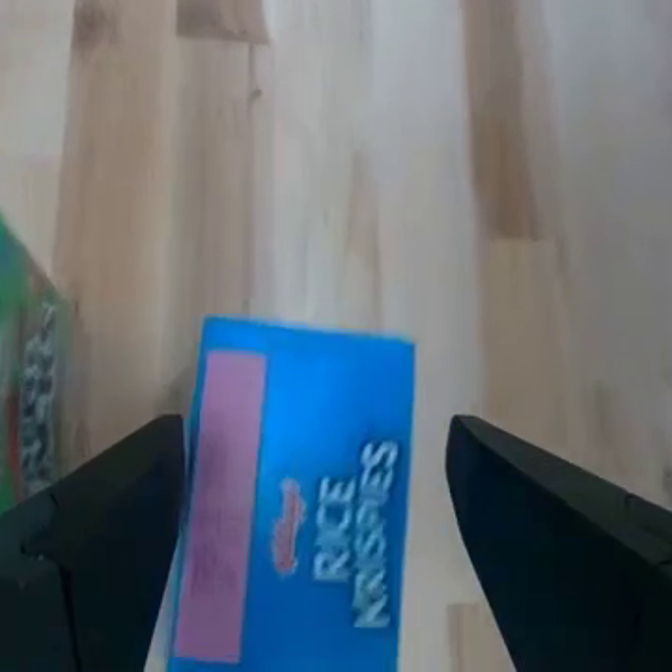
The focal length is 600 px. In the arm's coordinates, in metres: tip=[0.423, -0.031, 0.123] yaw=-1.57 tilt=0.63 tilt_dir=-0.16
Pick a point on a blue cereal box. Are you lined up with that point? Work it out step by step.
Blue cereal box: pixel (303, 398)
Going straight down, the gripper lands at: (316, 443)
Error right in the image ≈ -0.002 m
Error up in the image ≈ 0.008 m
Image right, in the arm's axes = (cos(yaw), sin(yaw)) = (cos(-1.57), sin(-1.57)) = (0.001, -1.000)
Image up, in the arm's axes = (-sin(yaw), cos(yaw)) = (1.000, 0.001)
Move = error right · image right + error up · image up = -0.002 · (0.001, -1.000) + 0.008 · (1.000, 0.001) = (0.008, 0.002) m
Target = tip + move = (0.423, -0.031) + (0.008, 0.002) = (0.431, -0.029) m
Length of the move = √(0.008² + 0.002²) = 0.008 m
Lined up (within 0.02 m)? 0.008 < 0.02, so yes
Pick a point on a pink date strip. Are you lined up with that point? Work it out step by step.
Pink date strip: pixel (208, 643)
Going straight down, the gripper lands at: (316, 443)
Error right in the image ≈ -0.019 m
Error up in the image ≈ -0.034 m
Image right, in the arm's axes = (cos(yaw), sin(yaw)) = (cos(-1.57), sin(-1.57)) = (0.001, -1.000)
Image up, in the arm's axes = (-sin(yaw), cos(yaw)) = (1.000, 0.001)
Move = error right · image right + error up · image up = -0.019 · (0.001, -1.000) + (-0.034) · (1.000, 0.001) = (-0.034, 0.019) m
Target = tip + move = (0.423, -0.031) + (-0.034, 0.019) = (0.389, -0.012) m
Length of the move = √((-0.034)² + 0.019²) = 0.039 m
Lined up (within 0.02 m)? 0.039 ≥ 0.02, so no
